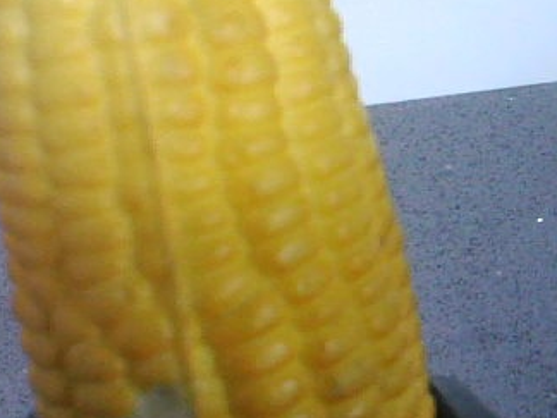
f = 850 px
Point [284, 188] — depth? 3.5 inches
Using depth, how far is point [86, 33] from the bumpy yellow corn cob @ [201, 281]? 1.1 inches
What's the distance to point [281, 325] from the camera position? 3.5 inches
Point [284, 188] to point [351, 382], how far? 0.9 inches
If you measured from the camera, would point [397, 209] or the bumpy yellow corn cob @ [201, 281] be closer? the bumpy yellow corn cob @ [201, 281]
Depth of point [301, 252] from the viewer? 3.5 inches
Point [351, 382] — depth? 3.6 inches
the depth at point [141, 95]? 3.3 inches
